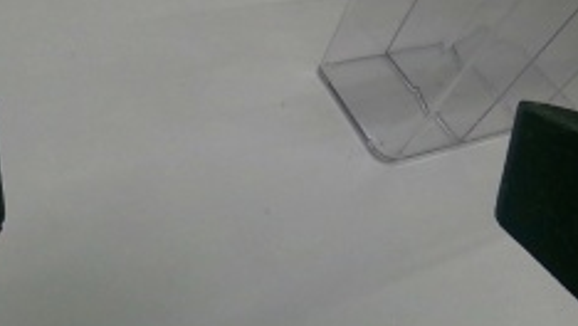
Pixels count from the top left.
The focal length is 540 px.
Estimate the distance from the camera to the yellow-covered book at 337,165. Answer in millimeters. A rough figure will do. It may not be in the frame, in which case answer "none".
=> none
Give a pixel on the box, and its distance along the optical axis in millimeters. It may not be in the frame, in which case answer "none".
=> 492,6, 170 mm
